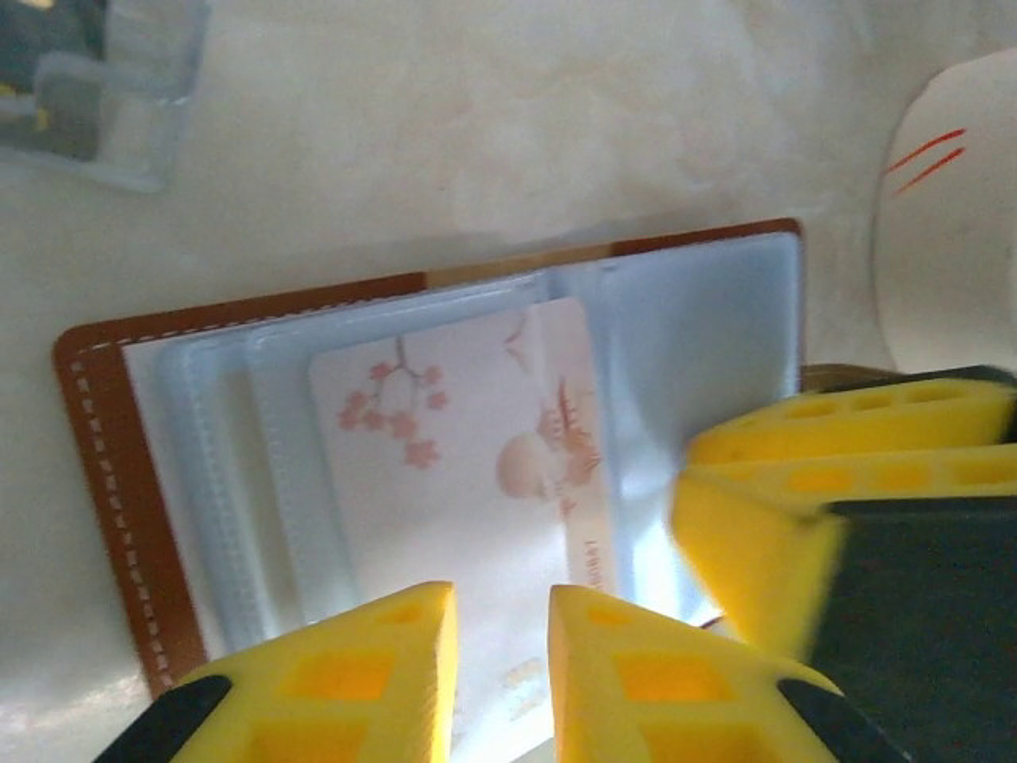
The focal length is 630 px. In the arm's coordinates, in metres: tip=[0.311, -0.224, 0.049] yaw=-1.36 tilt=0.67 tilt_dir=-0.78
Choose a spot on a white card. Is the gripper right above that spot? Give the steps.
White card: at (445, 461)
Going straight down, the gripper lands at: (430, 563)
Gap right in the picture ≈ 0.003 m
Gap up in the picture ≈ 0.019 m
Picture right, in the arm's axes = (cos(yaw), sin(yaw)) = (cos(-1.36), sin(-1.36)) = (0.209, -0.978)
Picture up, in the arm's axes = (-sin(yaw), cos(yaw)) = (0.978, 0.209)
Move = gap right × picture right + gap up × picture up = 0.003 × (0.209, -0.978) + 0.019 × (0.978, 0.209) = (0.019, 0.001) m
New position = tip + move = (0.311, -0.224) + (0.019, 0.001) = (0.330, -0.223) m
Distance to move = √(0.019² + 0.001²) = 0.019 m
Lined up (within 0.02 m)? 0.019 < 0.02, so yes
